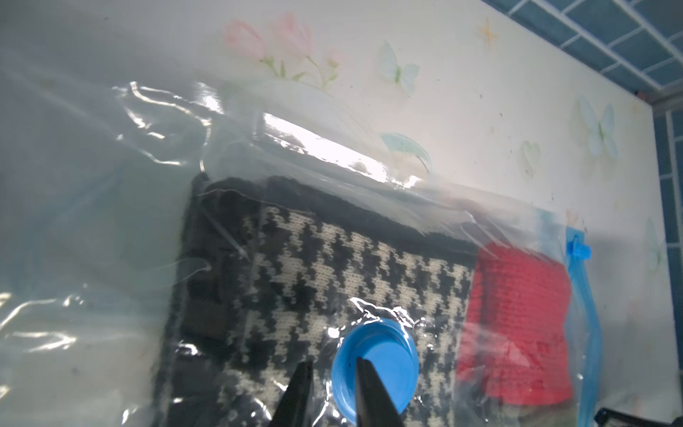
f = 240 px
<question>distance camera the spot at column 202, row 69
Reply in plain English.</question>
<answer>Somewhere near 147 mm.</answer>
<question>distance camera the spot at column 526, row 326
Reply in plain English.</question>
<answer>203 mm, roughly.</answer>
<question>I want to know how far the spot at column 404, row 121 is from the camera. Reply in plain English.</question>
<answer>About 208 mm.</answer>
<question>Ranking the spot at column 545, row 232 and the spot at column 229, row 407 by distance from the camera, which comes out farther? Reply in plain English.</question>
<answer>I'd go with the spot at column 545, row 232.</answer>
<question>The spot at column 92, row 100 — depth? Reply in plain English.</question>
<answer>About 126 mm from the camera.</answer>
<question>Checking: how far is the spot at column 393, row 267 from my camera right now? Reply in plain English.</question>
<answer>Maybe 151 mm.</answer>
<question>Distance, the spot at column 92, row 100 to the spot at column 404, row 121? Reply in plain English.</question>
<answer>I'd say 206 mm.</answer>
